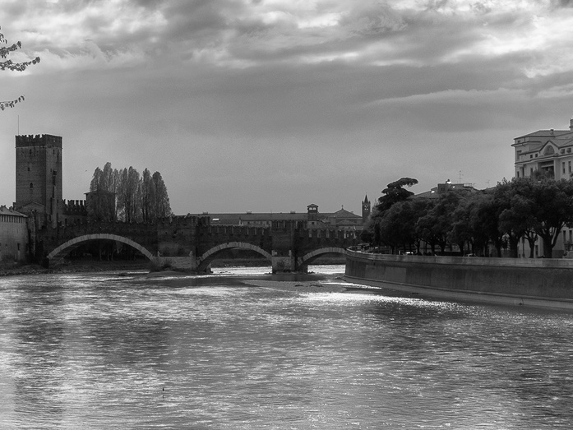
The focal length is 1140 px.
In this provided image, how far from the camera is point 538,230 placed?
7068 cm

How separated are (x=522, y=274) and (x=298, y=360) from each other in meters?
31.0

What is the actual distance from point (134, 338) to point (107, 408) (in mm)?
17133

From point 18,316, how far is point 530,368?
28.8 meters

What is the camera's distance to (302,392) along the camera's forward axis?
26.8 metres

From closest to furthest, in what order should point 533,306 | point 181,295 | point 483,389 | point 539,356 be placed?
point 483,389, point 539,356, point 533,306, point 181,295

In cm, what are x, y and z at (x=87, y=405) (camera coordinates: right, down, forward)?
(-436, 419, 2475)

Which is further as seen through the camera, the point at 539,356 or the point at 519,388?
the point at 539,356

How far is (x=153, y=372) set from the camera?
101ft

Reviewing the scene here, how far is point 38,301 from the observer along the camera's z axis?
2650 inches

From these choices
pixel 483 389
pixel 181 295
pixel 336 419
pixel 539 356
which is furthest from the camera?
pixel 181 295

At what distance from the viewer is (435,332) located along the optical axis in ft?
145

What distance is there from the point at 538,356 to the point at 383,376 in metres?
7.30

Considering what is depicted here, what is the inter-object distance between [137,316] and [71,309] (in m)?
7.20

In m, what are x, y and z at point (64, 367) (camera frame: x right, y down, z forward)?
(-6.28, 4.34, 31.91)

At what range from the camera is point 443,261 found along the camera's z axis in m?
74.5

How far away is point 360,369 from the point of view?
104ft

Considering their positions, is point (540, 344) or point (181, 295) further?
point (181, 295)

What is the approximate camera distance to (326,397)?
1029 inches

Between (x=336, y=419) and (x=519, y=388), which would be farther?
(x=519, y=388)

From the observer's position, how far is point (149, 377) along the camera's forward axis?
29649 mm

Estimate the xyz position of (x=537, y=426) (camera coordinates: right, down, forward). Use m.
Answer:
(4.80, 4.08, 22.76)

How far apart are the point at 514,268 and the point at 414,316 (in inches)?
498
